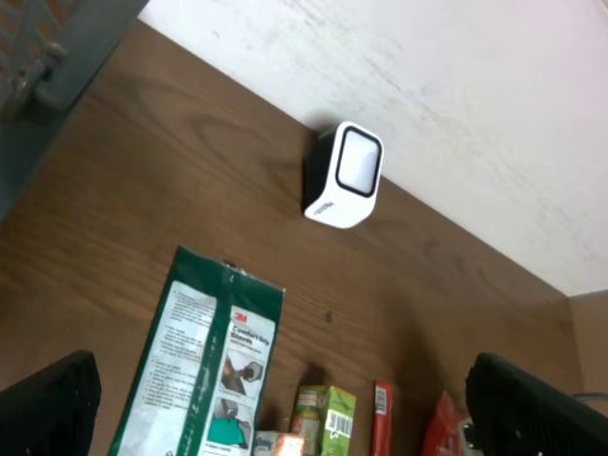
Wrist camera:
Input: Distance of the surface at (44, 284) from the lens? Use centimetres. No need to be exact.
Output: 34
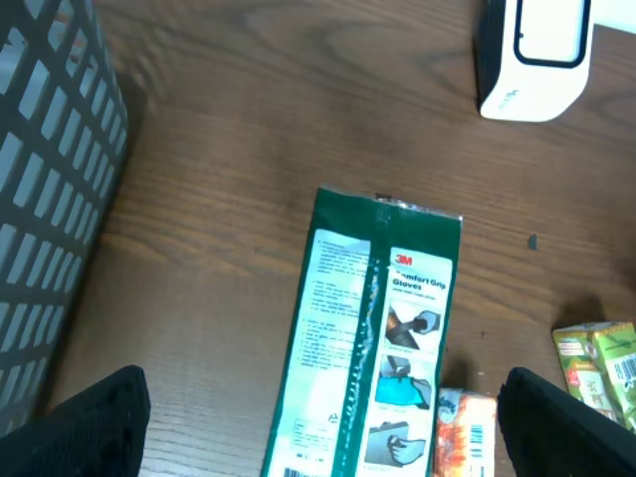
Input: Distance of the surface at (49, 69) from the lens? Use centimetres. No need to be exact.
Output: 20
